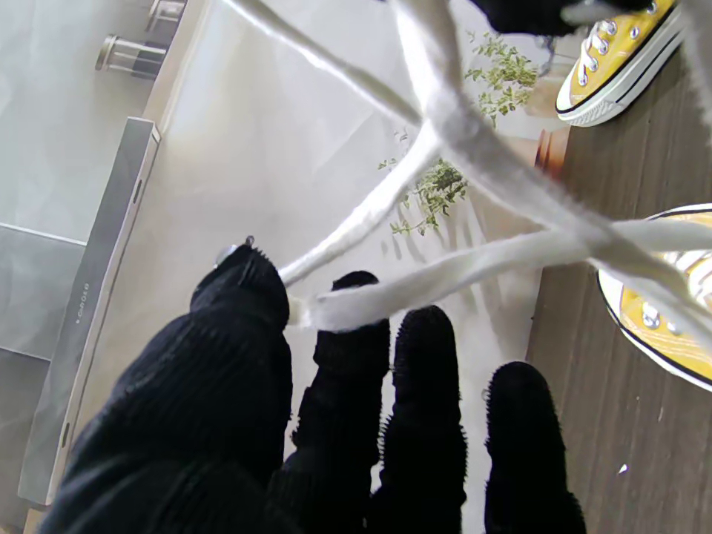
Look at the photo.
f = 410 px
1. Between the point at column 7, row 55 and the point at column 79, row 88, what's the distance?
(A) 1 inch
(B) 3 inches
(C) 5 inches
C
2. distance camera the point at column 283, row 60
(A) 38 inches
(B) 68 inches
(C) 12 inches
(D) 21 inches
D
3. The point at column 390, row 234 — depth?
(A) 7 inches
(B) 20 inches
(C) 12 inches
B
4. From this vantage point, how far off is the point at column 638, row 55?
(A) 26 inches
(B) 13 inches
B
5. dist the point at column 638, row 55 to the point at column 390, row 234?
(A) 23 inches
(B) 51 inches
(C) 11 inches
C
